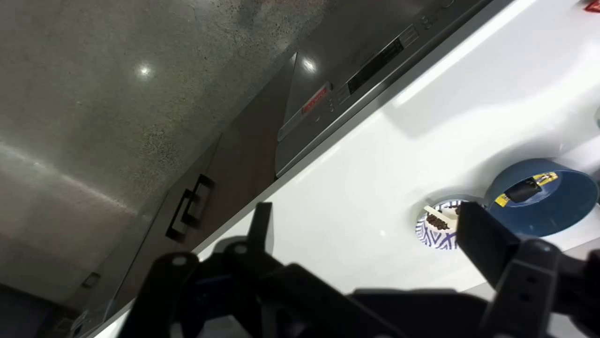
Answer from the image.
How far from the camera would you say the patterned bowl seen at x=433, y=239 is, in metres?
0.792
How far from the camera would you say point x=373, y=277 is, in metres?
0.946
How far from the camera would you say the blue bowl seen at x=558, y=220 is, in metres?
0.705
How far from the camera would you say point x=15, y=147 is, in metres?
1.876
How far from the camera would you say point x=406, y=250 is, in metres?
0.858
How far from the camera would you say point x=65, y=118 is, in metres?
1.722
